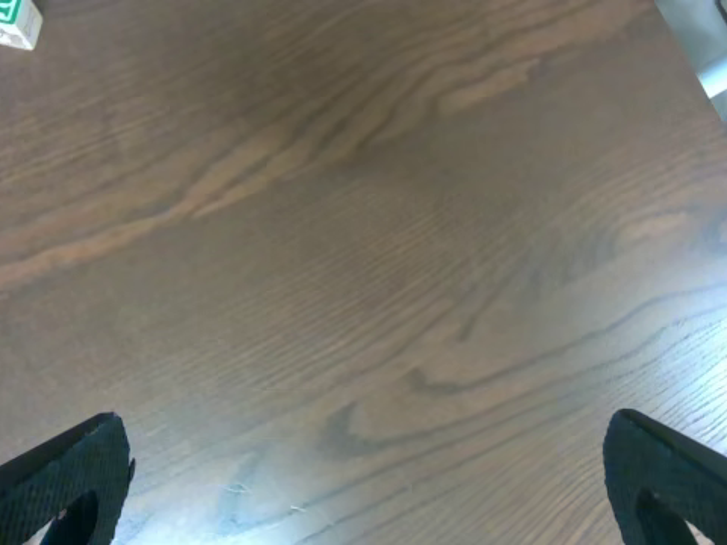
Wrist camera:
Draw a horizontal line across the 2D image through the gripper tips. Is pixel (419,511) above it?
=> No.
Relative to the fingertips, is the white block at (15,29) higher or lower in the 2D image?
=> In the 2D image, the white block at (15,29) appears higher than the fingertips.
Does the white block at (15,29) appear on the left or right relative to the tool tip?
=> The answer is left.
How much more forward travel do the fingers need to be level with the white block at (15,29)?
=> 31.8 cm ahead.
